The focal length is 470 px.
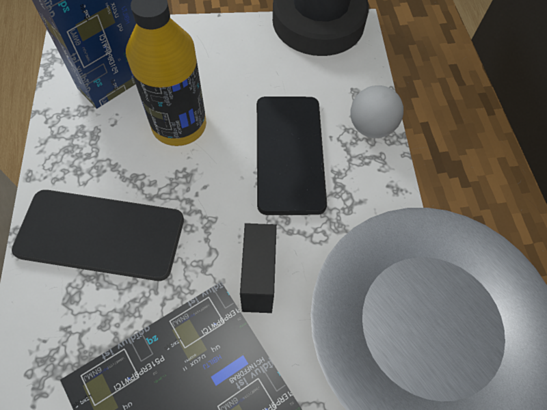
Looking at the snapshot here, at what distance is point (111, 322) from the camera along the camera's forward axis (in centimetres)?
43.6

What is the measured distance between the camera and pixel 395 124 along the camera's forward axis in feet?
1.639

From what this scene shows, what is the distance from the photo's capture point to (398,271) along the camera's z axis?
1.515 feet

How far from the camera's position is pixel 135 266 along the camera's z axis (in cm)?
45.1

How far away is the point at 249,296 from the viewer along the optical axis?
1.293ft

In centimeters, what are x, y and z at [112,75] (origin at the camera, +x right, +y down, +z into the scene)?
(-17.8, -14.3, 52.1)

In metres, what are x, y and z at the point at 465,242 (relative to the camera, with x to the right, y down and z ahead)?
(0.191, 0.038, 0.470)

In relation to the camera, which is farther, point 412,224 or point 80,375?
point 412,224

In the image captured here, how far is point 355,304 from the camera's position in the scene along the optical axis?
444mm

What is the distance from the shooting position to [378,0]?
63.5cm

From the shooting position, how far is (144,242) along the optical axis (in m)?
0.462

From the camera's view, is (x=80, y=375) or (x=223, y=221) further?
(x=223, y=221)

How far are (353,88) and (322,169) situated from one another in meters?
0.126

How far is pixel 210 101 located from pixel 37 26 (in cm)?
119.7

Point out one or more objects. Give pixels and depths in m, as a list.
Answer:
- plate (431, 316): 0.443 m
- phone (290, 156): 0.511 m
- box (258, 268): 0.397 m
- bottle (166, 74): 0.421 m

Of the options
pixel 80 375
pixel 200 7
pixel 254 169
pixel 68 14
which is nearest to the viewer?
pixel 80 375

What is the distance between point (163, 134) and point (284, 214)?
155 millimetres

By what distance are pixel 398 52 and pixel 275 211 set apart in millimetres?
277
